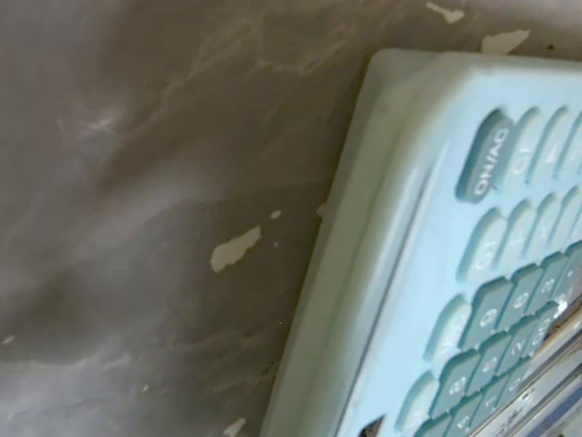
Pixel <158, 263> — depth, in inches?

4.4 inches

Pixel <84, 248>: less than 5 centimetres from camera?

nope

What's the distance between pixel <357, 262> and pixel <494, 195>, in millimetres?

35 millimetres

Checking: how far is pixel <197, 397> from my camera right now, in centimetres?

13.8 centimetres

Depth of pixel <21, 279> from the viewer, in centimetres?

9.8 centimetres

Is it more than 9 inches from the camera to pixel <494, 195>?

nope

